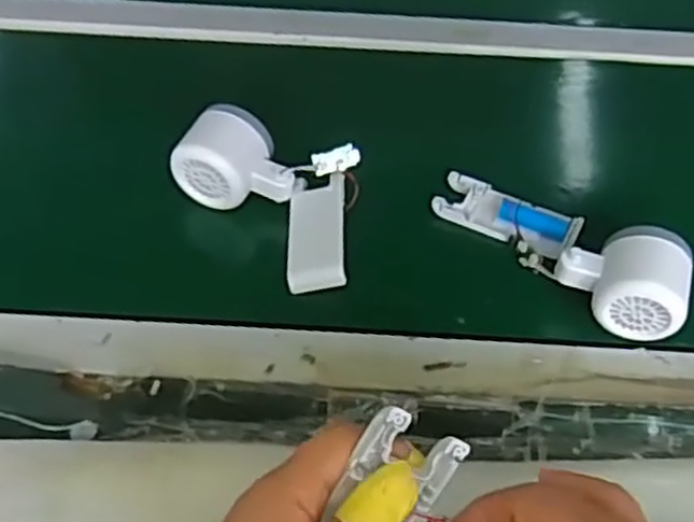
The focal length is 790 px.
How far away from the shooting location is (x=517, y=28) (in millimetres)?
717

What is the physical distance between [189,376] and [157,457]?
62 mm

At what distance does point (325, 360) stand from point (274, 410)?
0.156ft

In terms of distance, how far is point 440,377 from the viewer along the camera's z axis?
0.49 meters

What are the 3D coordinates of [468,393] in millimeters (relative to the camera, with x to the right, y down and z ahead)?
(76, 82, 484)

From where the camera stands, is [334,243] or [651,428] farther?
[334,243]

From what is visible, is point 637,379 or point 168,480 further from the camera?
point 637,379

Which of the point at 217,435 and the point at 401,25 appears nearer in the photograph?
the point at 217,435

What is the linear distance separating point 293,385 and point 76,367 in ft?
0.44

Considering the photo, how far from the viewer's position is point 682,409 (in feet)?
1.55

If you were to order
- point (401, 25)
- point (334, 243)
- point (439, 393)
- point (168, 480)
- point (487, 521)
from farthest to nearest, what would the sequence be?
point (401, 25), point (334, 243), point (439, 393), point (168, 480), point (487, 521)

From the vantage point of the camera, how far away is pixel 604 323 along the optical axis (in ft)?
1.64

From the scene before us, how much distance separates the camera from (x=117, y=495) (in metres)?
0.44

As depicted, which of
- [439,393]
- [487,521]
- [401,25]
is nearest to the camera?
[487,521]

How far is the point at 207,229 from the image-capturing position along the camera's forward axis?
0.60 m

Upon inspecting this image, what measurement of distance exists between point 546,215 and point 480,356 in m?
0.13

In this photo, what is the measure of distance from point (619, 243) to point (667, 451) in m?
0.13

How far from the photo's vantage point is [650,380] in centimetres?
49.0

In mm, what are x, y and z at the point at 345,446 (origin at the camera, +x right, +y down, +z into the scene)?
(0, 72, 305)

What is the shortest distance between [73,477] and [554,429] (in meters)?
0.28

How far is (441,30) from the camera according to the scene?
2.336 feet

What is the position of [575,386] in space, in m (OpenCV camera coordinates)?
(0.143, 0.079, 0.485)

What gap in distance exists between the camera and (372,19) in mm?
713
